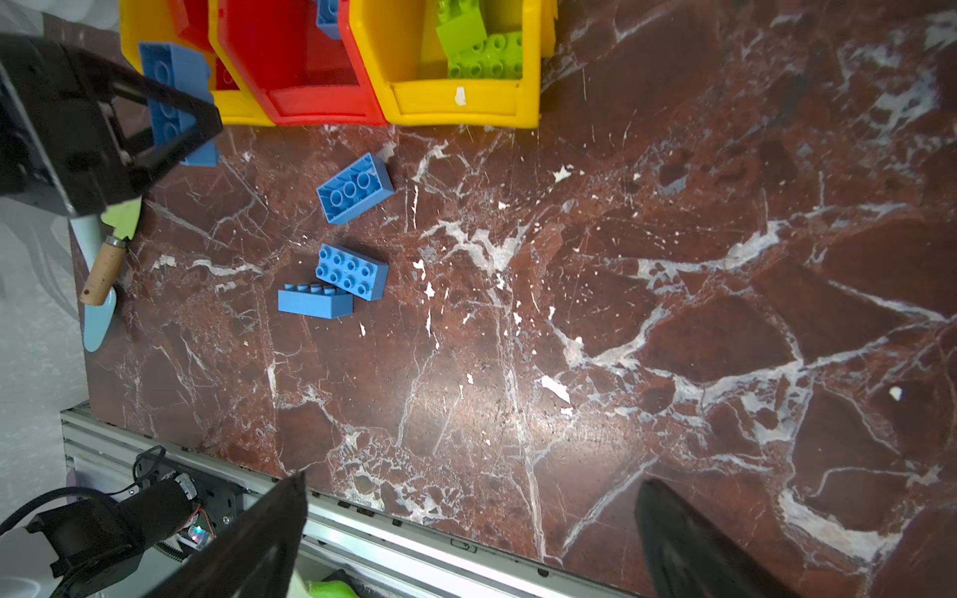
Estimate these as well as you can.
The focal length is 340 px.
If y increases upward from the bottom of the image, is the y of the blue brick at column 360, row 185 minus the y of the blue lego at column 307, row 300 positive or negative?
Answer: Positive.
Discarding the one that sits lower in the picture, which of the blue lego at column 307, row 300 or the blue brick at column 360, row 185 is kept?
Answer: The blue brick.
If the left half of the photo were blacked out, could you still see the blue lego at column 307, row 300?
Answer: No.
To slide the blue lego at column 307, row 300 away from the centre of the photo, which side of it should I push, right or left?
Answer: Right.
